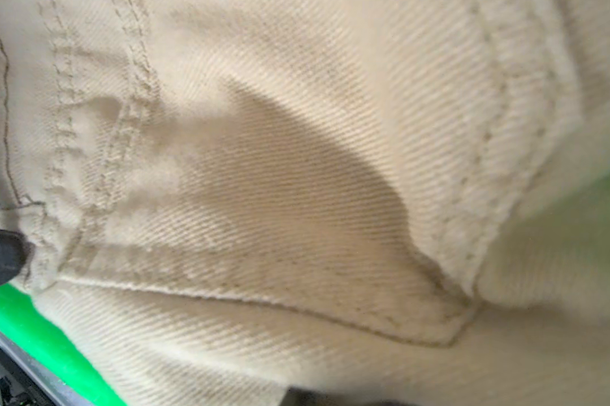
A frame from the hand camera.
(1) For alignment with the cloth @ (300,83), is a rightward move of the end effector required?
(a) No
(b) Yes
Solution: a
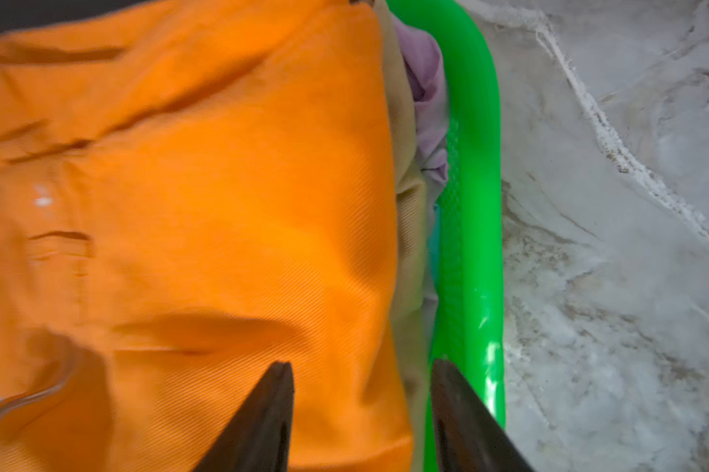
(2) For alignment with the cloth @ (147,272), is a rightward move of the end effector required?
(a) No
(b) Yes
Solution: a
